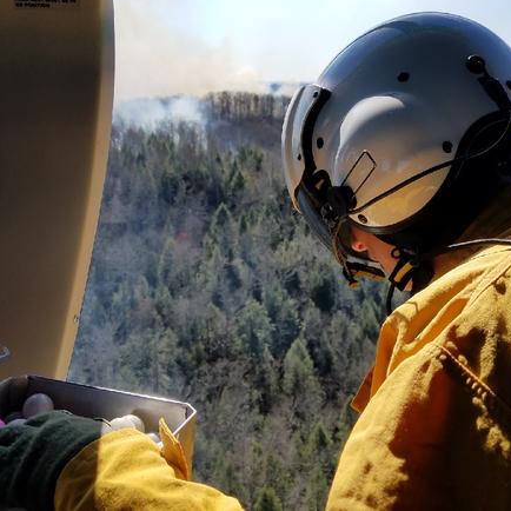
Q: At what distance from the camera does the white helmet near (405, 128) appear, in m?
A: The white helmet near (405, 128) sits about 0.9 m away.
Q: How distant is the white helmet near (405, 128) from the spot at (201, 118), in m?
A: About 0.8 m, straight-line.
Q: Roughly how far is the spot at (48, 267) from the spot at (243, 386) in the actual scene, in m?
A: That's roughly 0.4 m.
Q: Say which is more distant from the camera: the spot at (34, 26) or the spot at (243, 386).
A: The spot at (243, 386) is more distant.
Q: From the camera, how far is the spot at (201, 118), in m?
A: Approximately 1.6 m.
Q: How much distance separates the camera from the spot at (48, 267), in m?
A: Approximately 1.4 m.
